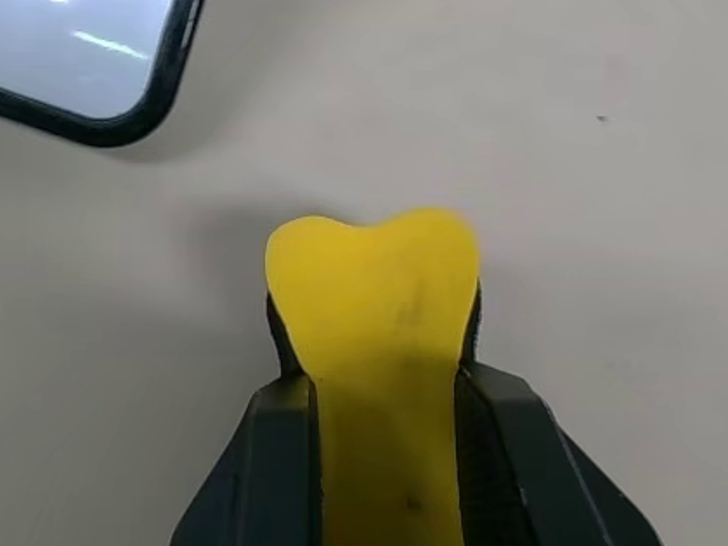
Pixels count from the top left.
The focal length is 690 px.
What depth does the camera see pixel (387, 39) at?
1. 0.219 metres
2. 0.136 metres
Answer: 2
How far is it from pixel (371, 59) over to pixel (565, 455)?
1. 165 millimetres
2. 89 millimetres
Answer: 2
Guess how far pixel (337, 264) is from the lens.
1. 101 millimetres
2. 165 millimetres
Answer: 1
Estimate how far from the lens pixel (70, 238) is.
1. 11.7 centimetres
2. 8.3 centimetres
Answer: 1
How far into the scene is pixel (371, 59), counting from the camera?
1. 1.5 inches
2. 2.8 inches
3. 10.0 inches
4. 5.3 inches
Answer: 4
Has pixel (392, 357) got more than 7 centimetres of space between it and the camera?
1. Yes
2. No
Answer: 1
